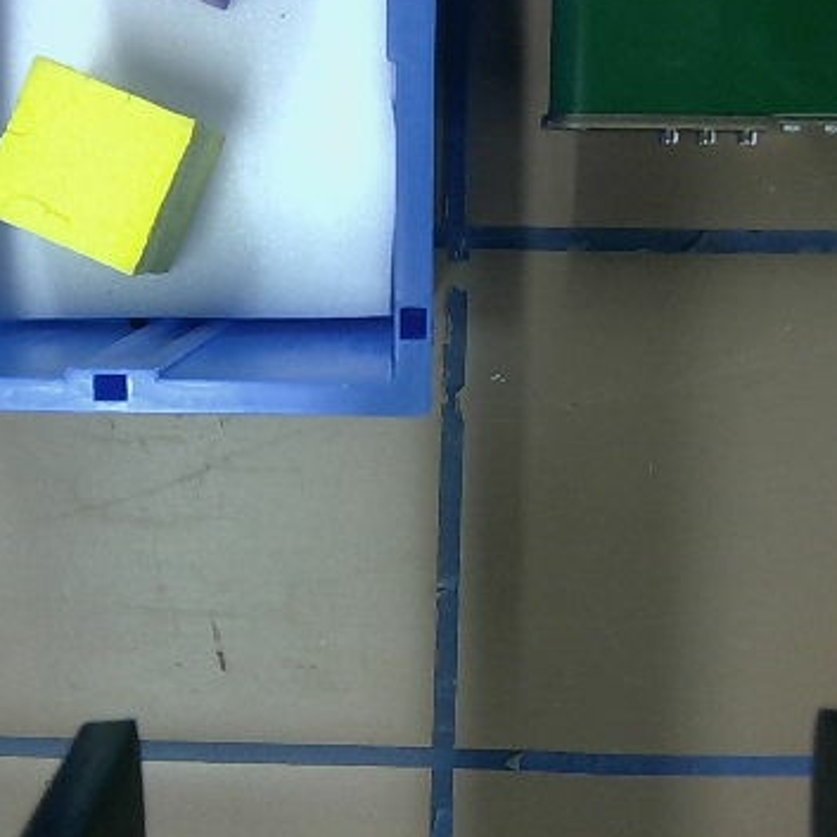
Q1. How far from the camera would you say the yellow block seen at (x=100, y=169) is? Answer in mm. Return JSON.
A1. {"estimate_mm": 377}

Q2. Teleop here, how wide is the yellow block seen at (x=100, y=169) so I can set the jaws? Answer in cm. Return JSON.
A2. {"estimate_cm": 7.3}

